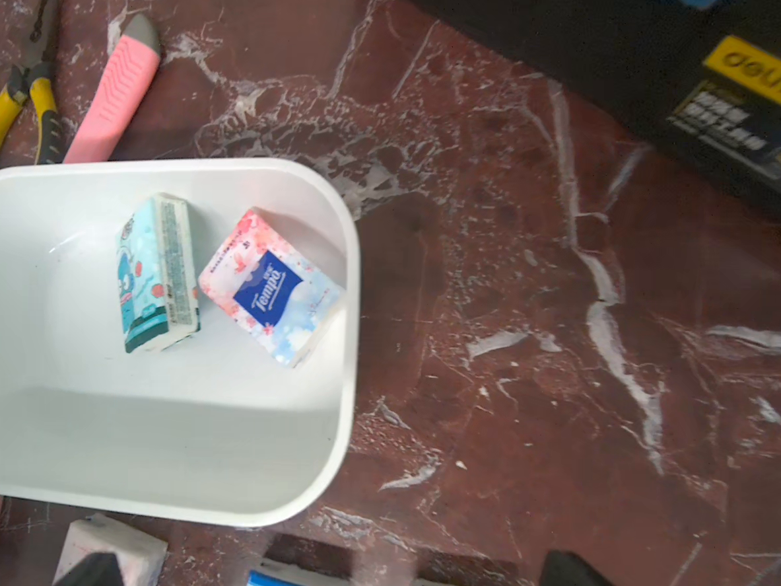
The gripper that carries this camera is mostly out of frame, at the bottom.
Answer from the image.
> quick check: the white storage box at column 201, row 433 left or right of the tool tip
left
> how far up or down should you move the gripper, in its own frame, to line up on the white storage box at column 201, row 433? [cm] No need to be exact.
down: 9
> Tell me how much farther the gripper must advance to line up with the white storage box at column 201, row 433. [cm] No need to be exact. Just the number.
15
